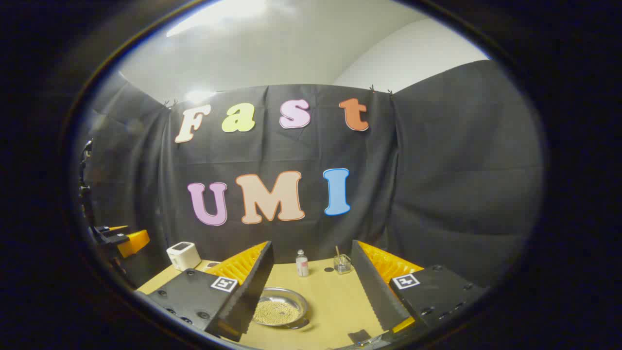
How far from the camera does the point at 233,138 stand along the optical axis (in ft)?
2.666

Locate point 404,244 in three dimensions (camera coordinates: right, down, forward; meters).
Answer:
(0.591, 0.471, 0.784)

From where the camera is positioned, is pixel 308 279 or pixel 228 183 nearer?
pixel 308 279

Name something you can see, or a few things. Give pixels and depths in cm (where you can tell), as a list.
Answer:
- table (335, 297)
- small bottle (302, 263): 67.7 cm
- pot (280, 307)
- stick (337, 252): 78.4 cm

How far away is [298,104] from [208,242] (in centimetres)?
117.3

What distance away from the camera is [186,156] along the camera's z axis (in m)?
0.743

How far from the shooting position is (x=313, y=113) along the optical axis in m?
0.922

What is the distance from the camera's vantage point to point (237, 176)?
0.809m

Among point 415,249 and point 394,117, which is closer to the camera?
point 415,249

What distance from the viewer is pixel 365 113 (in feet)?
3.236

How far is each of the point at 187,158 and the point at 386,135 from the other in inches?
52.89

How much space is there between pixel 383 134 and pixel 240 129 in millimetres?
945

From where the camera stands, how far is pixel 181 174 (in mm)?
730

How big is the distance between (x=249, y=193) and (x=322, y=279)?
66.5 centimetres

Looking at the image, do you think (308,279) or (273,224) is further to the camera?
(273,224)

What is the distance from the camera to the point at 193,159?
0.754 meters

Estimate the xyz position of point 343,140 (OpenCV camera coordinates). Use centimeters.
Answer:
(20.1, -27.3, 93.7)

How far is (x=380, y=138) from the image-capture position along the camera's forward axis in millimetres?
967
